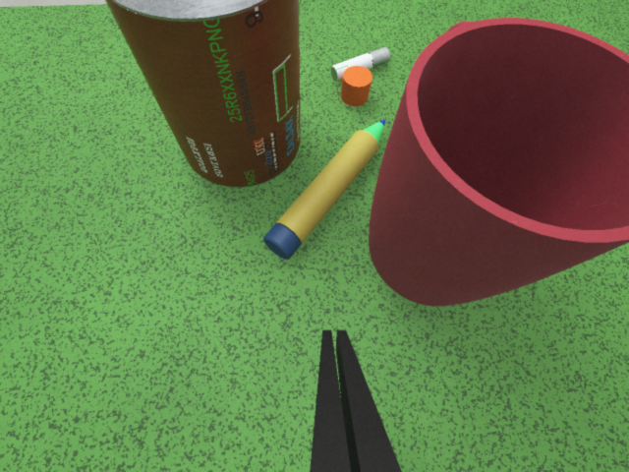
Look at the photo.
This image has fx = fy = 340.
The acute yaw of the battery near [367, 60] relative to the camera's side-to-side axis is 28 deg.
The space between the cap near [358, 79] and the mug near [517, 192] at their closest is 4.5 cm.
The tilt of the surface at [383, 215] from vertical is 3 deg.
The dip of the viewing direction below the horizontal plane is 66 deg.
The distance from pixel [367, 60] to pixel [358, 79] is 2.9 cm.
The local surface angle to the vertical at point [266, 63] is 0 deg.
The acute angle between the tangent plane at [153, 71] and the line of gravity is 1 deg.
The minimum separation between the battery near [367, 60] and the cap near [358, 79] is 0.5 cm.
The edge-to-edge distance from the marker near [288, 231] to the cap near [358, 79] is 2.4 cm.
